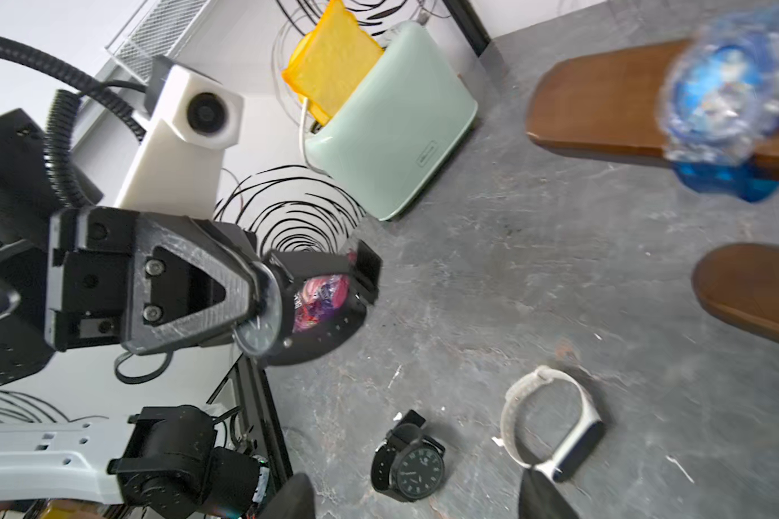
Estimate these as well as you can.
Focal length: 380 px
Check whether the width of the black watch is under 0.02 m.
no
